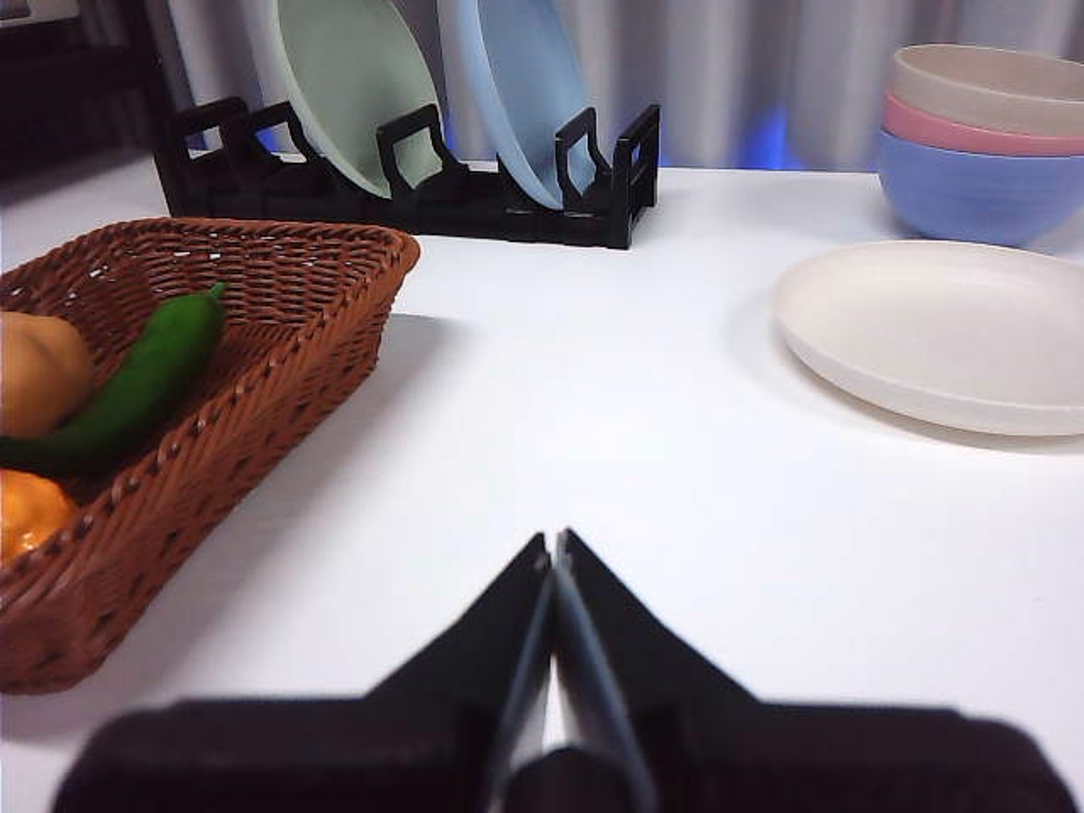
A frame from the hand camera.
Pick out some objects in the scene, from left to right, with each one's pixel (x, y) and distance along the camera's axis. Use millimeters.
1. orange bell pepper: [33, 507]; 235 mm
2. green cucumber: [178, 341]; 354 mm
3. black dish rack: [212, 161]; 671 mm
4. brown wicker basket: [309, 305]; 432 mm
5. light green plate: [348, 70]; 620 mm
6. light blue plate: [522, 65]; 600 mm
7. pink bowl: [903, 121]; 502 mm
8. blue bowl: [956, 195]; 494 mm
9. white plate: [976, 337]; 416 mm
10. beige bowl: [1005, 90]; 553 mm

